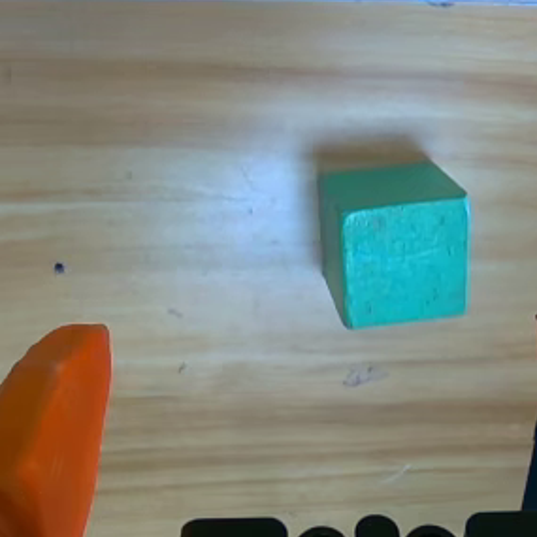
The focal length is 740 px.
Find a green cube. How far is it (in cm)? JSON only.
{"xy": [392, 223], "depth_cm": 22.2}
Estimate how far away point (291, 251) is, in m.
0.267
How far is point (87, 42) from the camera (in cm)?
22.9
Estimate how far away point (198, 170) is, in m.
0.250
